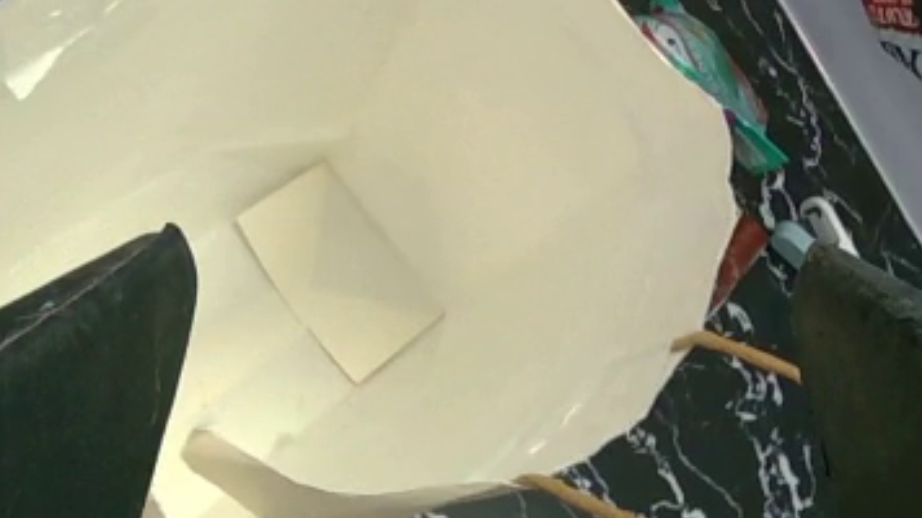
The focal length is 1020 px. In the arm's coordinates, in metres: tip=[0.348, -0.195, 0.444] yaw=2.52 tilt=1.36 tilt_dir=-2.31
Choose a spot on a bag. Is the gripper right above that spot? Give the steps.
Bag: pixel (337, 125)
Spot straight below the gripper: (82, 511)
Gap right in the image ≈ 0.091 m
Gap up in the image ≈ 0.204 m
Image right, in the arm's axes = (cos(yaw), sin(yaw)) = (cos(2.52), sin(2.52)) = (-0.813, 0.582)
Image up, in the arm's axes = (-sin(yaw), cos(yaw)) = (-0.582, -0.813)
Move = gap right * image right + gap up * image up = 0.091 * (-0.813, 0.582) + 0.204 * (-0.582, -0.813) = (-0.193, -0.113) m
New position = tip + move = (0.348, -0.195) + (-0.193, -0.113) = (0.155, -0.308) m
Distance to move = sqrt((-0.193)^2 + (-0.113)^2) = 0.224 m
Lined up (within 0.02 m)? 0.224 >= 0.02, so no
